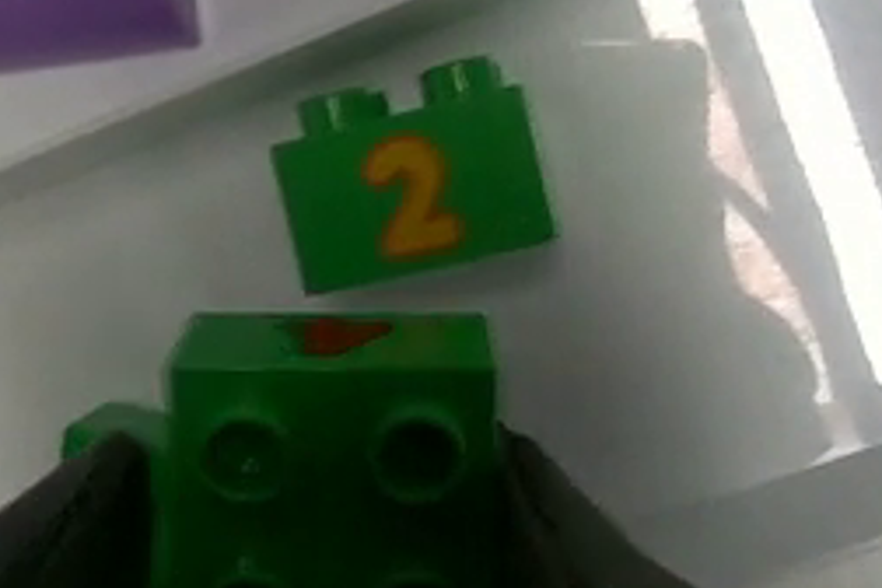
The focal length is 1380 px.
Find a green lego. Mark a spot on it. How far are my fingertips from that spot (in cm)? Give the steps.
Where the fingertips would meet: pixel (317, 464), depth ≈ 14.9 cm
Green lego: pixel (432, 187), depth ≈ 16.4 cm
Ahead = object depth − fingertip depth = 16.4 − 14.9 = 1.5 cm
Right of the fingertips ≈ 1.3 cm
Down from the fingertips ≈ -3.1 cm
Distance = √(ahead² + right² + down²) = √(1.5² + 1.3² + (-3.1)²) = 3.7 cm
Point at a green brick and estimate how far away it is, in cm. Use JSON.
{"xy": [330, 449], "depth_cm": 14.0}
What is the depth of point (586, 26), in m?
0.189
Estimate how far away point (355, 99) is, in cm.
16.8
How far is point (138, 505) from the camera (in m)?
0.147
